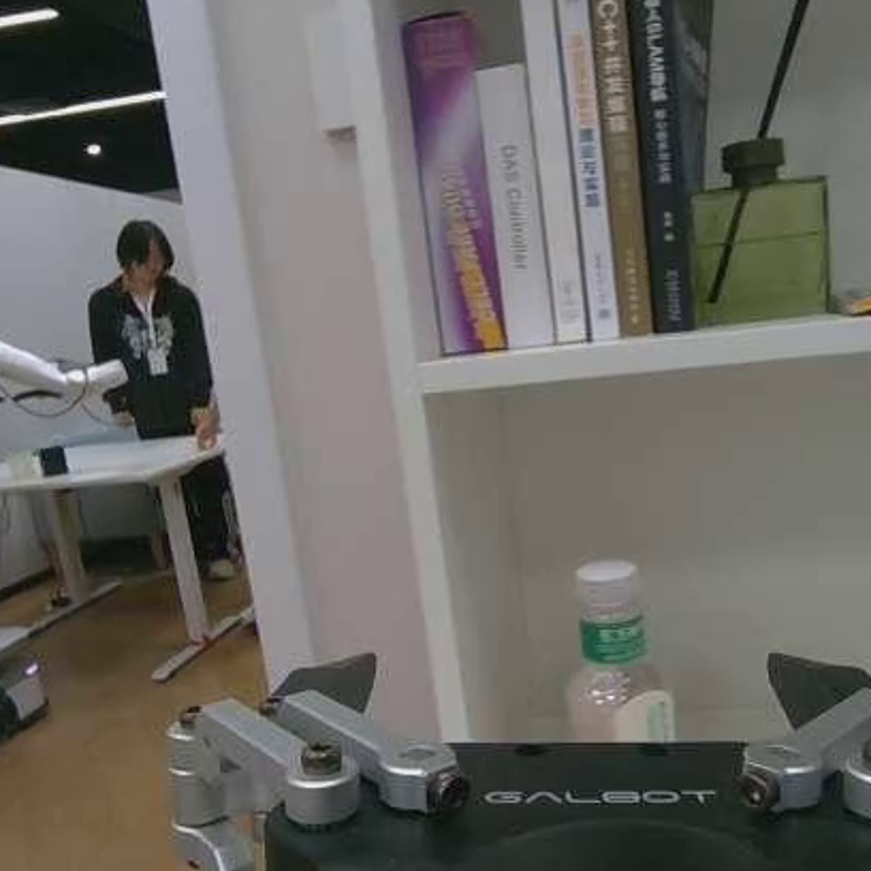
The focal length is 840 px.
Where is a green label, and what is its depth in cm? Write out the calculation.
Location: (609, 641)
Edge pixels: (584, 644), (643, 639)
Apparent span = sqrt((643 - 584)^2 + (644 - 639)^2) = 59 px
Actual span ≈ 3.8 cm
Distance from the camera = focal length * actual span / apparent span = 840 * 3.8 / 59 = 54.1 cm
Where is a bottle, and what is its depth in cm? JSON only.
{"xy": [620, 701], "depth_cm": 52.4}
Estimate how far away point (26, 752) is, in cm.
251.6
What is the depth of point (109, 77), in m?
5.347
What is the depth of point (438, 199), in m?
0.527
